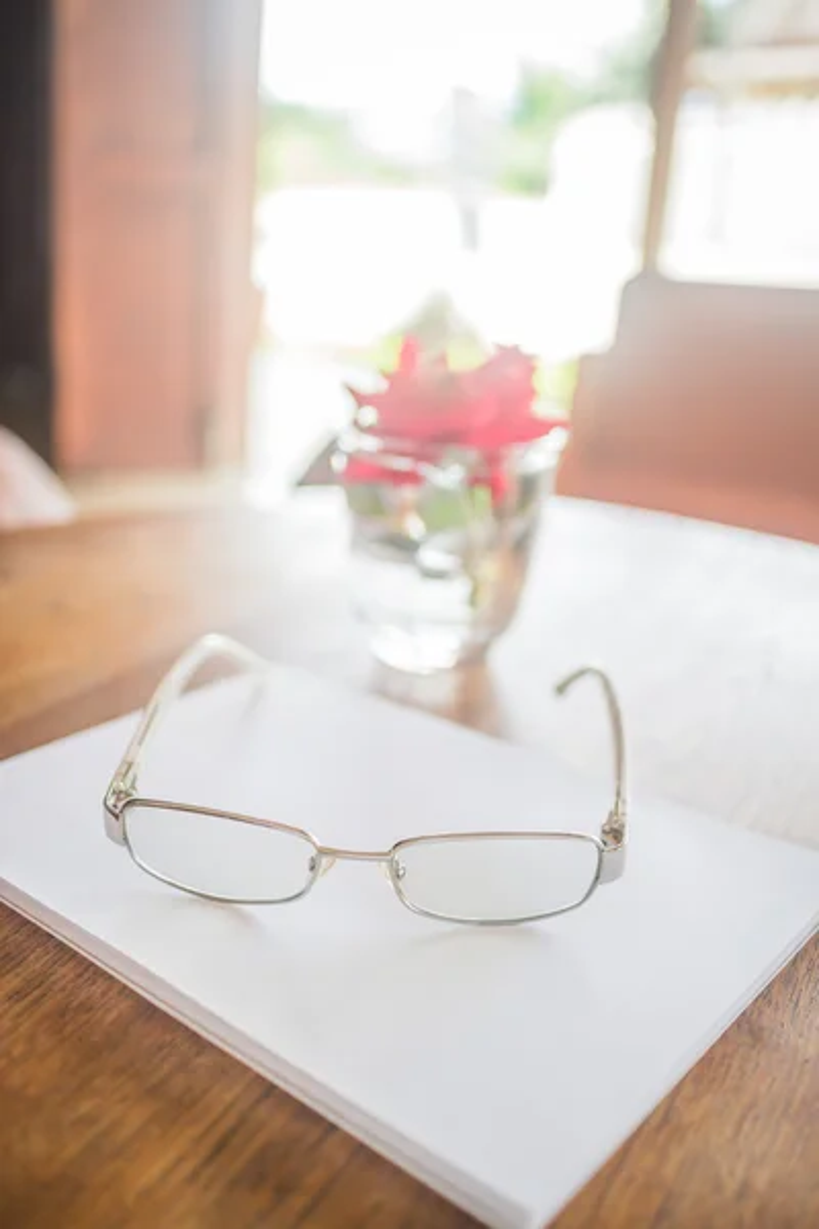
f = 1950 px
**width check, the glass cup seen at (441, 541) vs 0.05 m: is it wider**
yes

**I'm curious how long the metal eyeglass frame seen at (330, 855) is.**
0.14 m

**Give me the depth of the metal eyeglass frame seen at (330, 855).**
0.51 m

